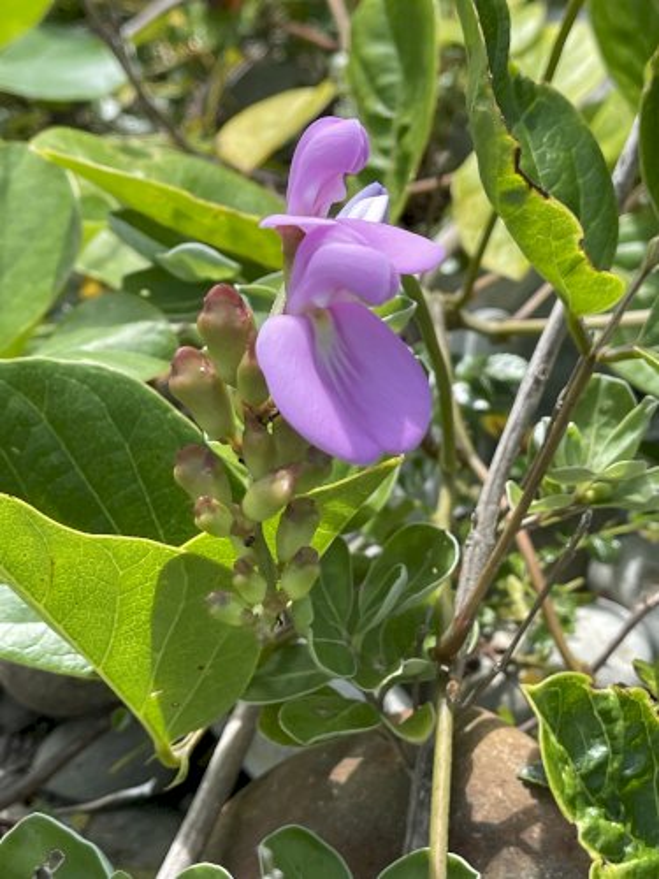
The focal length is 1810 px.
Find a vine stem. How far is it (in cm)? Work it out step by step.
Location: (443, 392)
Endpoints: (415, 278), (448, 526)
Apparent size = sqrt((448 - 415)^2 + (526 - 278)^2) = 250 px
Physical size: about 4.2 cm
Distance from the camera = focal length * physical size / apparent size = 1810 * 4.2 / 250 = 30.4 cm
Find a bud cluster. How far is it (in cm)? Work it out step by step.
Location: (264, 457)
Endpoints: (211, 292), (271, 626)
Apparent size = sqrt((271 - 211)^2 + (626 - 292)^2) = 339 px
Physical size: about 4.4 cm
Distance from the camera = focal length * physical size / apparent size = 1810 * 4.4 / 339 = 23.5 cm
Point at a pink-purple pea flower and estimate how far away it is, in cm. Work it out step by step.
Location: (334, 312)
Endpoints: (331, 118), (355, 463)
Apparent size = sqrt((355 - 331)^2 + (463 - 118)^2) = 346 px
Physical size: about 4.3 cm
Distance from the camera = focal length * physical size / apparent size = 1810 * 4.3 / 346 = 22.5 cm
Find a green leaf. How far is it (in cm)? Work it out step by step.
Location: (173, 190)
Endpoints: (39, 134), (278, 238)
Apparent size = sqrt((278 - 39)^2 + (238 - 134)^2) = 261 px
Physical size: about 4.9 cm
Distance from the camera = focal length * physical size / apparent size = 1810 * 4.9 / 261 = 34.0 cm
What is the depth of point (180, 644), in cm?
26.1
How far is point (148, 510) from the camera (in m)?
0.277
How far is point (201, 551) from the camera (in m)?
0.254
